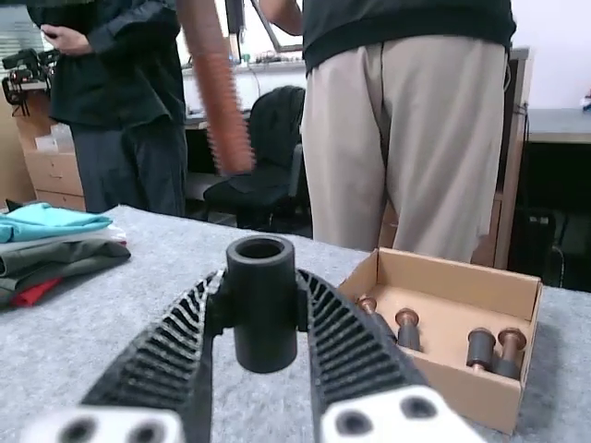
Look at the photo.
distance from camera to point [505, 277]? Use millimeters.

375

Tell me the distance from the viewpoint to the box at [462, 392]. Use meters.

0.273

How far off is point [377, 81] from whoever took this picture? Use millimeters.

653

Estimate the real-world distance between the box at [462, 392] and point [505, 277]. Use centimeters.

14.2

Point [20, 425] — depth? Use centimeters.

29.6

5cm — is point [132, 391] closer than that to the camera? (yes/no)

no

